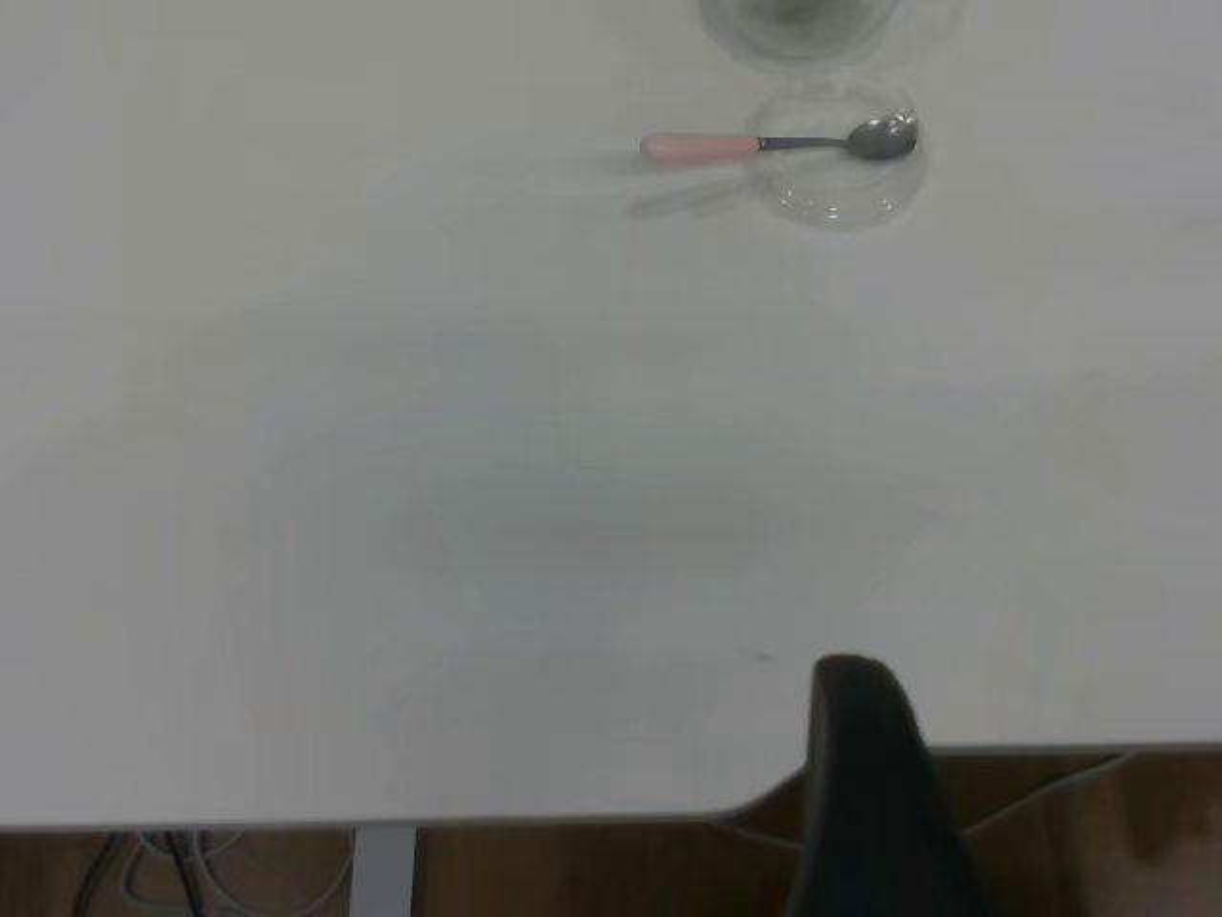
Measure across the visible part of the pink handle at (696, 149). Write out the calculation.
Physical span ≈ 5.6 cm
Edges: (640, 149), (757, 149)
Span in pixels = 757 − 640 = 117 px
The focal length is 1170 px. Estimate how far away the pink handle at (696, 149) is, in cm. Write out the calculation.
Distance from the camera = focal length × physical span ÷ span in pixels = 1170 × 5.6 ÷ 117 = 56.0 cm
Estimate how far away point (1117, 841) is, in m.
1.32
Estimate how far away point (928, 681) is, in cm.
46.6
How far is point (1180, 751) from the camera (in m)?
0.46
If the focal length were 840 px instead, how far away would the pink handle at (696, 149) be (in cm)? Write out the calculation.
Distance from the camera = focal length × physical span ÷ span in pixels = 840 × 5.6 ÷ 117 = 40.2 cm
